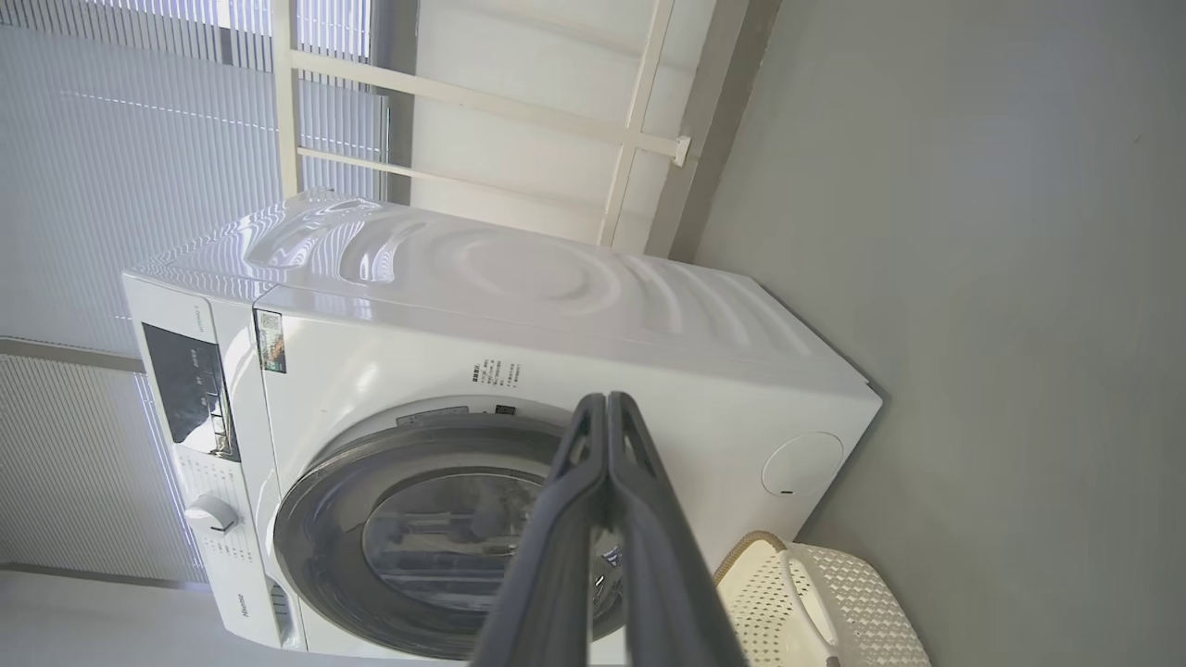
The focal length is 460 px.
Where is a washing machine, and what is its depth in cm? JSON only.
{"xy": [381, 339], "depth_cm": 39.6}
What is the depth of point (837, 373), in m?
0.497
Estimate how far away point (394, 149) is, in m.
0.999
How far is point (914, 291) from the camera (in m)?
0.496
